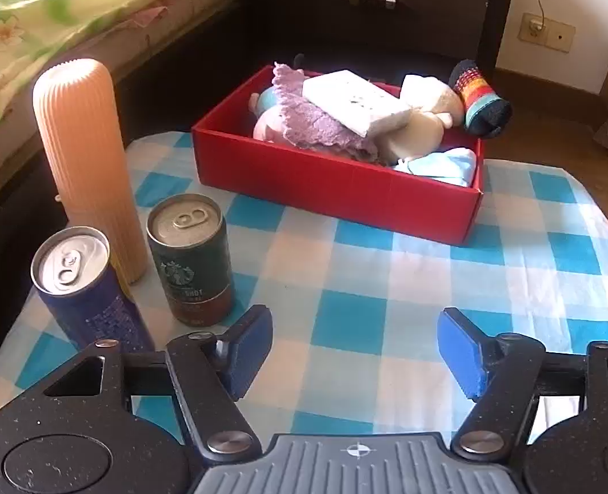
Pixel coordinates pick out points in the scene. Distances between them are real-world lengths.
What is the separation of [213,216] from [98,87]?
0.397ft

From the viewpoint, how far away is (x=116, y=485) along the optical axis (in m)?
0.052

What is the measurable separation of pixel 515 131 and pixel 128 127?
1.020 metres

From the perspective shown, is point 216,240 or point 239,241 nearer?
point 216,240

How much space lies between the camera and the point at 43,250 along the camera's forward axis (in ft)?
0.768

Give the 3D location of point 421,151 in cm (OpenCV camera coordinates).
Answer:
(11.8, -9.6, 41.2)

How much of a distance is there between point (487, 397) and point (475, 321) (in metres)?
0.297

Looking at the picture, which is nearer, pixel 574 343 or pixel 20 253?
pixel 574 343

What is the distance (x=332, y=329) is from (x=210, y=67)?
2.064 ft

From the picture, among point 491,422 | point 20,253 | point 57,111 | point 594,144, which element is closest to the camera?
point 491,422

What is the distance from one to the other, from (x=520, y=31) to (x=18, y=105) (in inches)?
50.27

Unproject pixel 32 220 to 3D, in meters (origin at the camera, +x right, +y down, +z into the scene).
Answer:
(-0.305, -0.024, 0.406)

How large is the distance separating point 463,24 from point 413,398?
74.7 cm

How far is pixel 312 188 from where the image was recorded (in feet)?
1.359

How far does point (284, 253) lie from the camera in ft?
1.310

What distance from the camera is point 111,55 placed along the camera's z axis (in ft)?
1.580

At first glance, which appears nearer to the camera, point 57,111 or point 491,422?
point 491,422

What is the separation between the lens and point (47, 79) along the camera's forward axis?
22.9 centimetres

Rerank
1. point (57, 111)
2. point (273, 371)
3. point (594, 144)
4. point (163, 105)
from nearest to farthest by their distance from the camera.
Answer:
point (57, 111), point (273, 371), point (163, 105), point (594, 144)

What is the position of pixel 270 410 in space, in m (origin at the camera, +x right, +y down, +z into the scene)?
(-0.026, 0.117, 0.292)

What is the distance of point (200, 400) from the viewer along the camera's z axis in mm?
76

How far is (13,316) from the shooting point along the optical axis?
0.345m

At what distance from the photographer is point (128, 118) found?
0.550 meters
